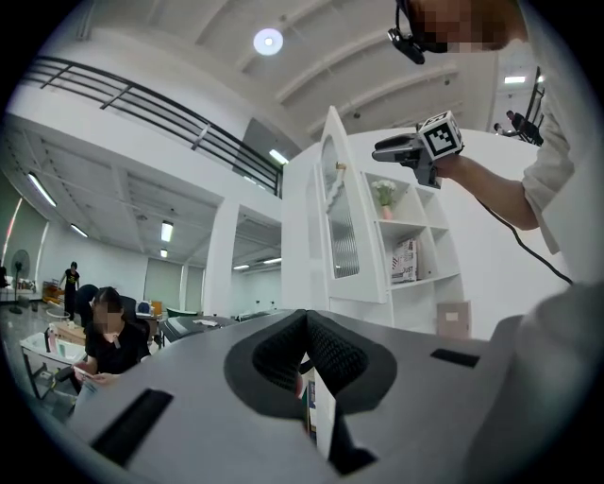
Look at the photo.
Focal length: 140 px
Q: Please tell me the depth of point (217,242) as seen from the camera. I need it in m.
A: about 1.44 meters
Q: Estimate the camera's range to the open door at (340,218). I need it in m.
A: about 0.42 meters
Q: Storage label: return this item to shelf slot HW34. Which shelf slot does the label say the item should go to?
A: Slot HW34
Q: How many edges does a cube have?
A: 12 edges
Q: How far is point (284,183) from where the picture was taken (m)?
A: about 2.59 meters
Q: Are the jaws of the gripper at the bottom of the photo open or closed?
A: Mostly closed, tips together
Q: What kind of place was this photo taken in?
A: It is a large indoor workspace with white walls, a high ceiling and an upper level with a railing.
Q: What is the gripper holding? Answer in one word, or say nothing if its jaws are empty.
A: Nothing
